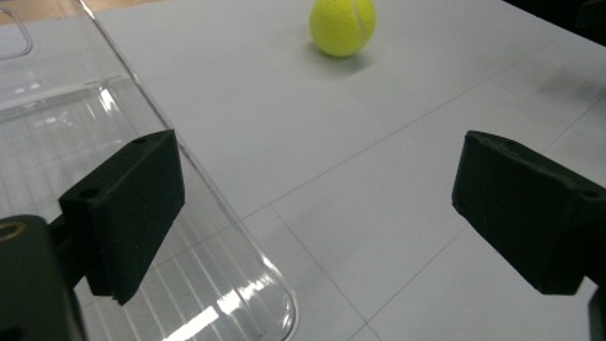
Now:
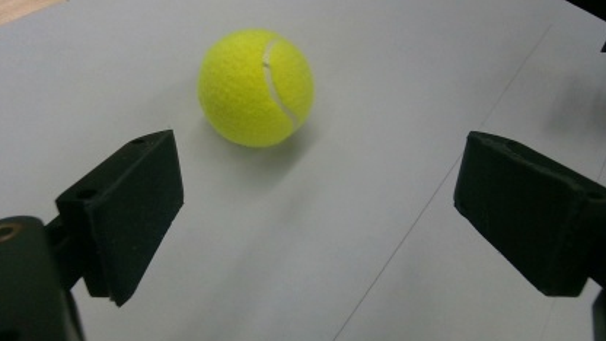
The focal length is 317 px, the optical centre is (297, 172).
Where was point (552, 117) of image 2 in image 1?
[546, 85]
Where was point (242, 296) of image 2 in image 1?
[322, 113]
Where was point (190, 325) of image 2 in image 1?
[292, 117]
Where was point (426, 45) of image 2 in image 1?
[452, 37]
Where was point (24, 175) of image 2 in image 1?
[208, 48]
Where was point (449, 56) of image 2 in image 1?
[469, 44]
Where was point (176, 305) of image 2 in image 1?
[285, 108]
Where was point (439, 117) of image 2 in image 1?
[457, 70]
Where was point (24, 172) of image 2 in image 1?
[208, 47]
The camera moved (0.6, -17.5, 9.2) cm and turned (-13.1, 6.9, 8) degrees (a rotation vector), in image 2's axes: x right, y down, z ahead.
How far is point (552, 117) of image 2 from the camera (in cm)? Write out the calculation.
Same point in image 1: (546, 85)
Lens distortion: small
Corrected for the turn = (546, 85) rotated by (13.1, -6.9, -8) degrees = (492, -22)
Shift in y = -22 - 117 = -139 px
Pixels from centre = -22 - 172 = -194 px
Depth = (focal length * move down - pixels from centre * move ahead) / shift = (317 * (-17.5) - (-194) * 9.2) / (-139) = (-5547.5 - (-1784.8)) / (-139) = -3762.7 / (-139) = 27.1 cm
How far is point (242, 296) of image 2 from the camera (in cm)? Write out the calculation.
Same point in image 1: (322, 113)
Lens distortion: small
Corrected for the turn = (322, 113) rotated by (13.1, -6.9, -8) degrees = (270, 33)
Shift in y = 33 - 296 = -263 px
Pixels from centre = 33 - 172 = -139 px
Depth = (focal length * move down - pixels from centre * move ahead) / shift = (317 * (-17.5) - (-139) * 9.2) / (-263) = (-5547.5 - (-1278.8)) / (-263) = -4268.7 / (-263) = 16.2 cm
